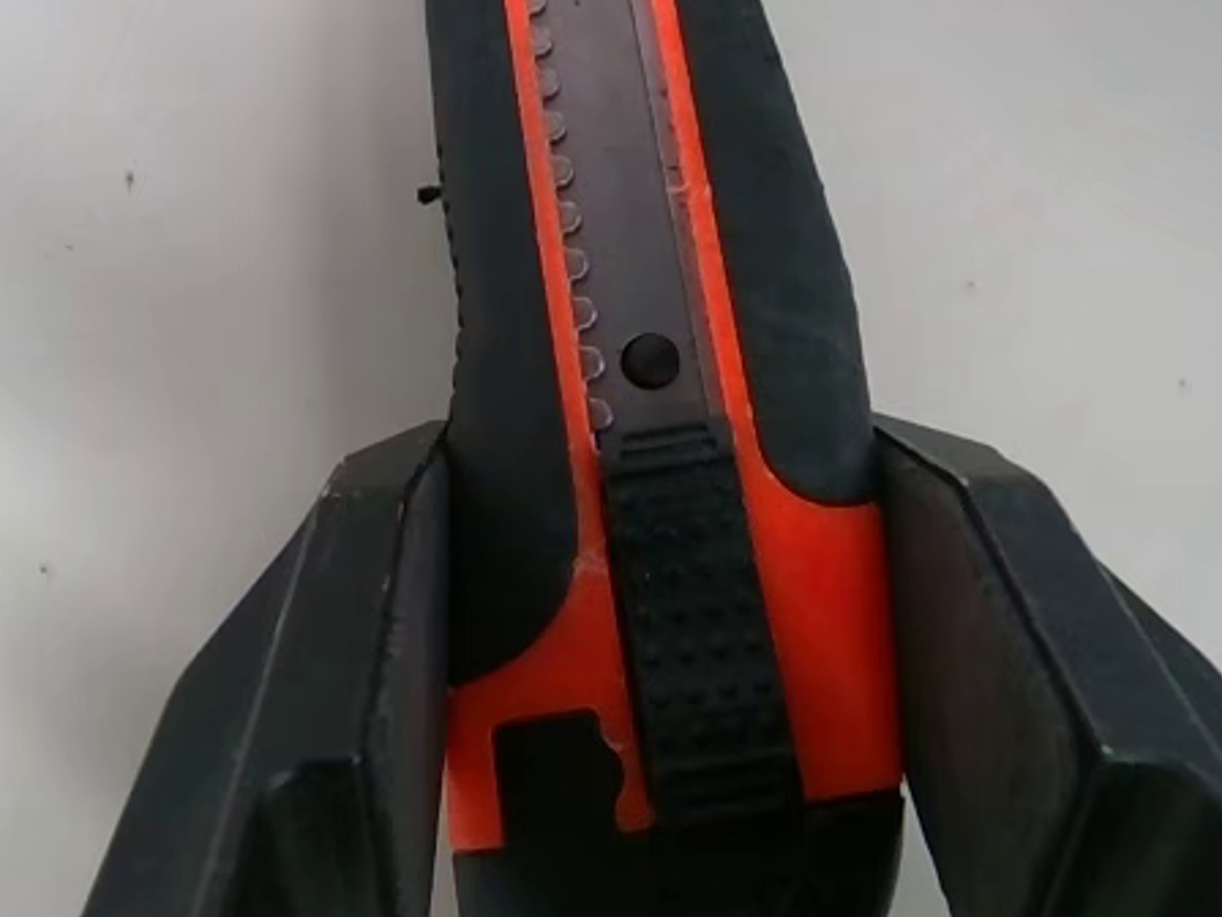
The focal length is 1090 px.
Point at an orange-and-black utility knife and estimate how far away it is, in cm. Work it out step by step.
Position in the image: (672, 751)
Endpoints: (456, 380), (863, 367)
Size in pixels = sqrt((863 - 456)^2 + (380 - 367)^2) = 407 px
True size ≈ 3.3 cm
Distance from the camera = focal length * true size / size in pixels = 1090 * 3.3 / 407 = 8.8 cm
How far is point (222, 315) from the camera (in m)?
0.114
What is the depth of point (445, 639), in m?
0.084
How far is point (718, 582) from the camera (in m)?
0.084
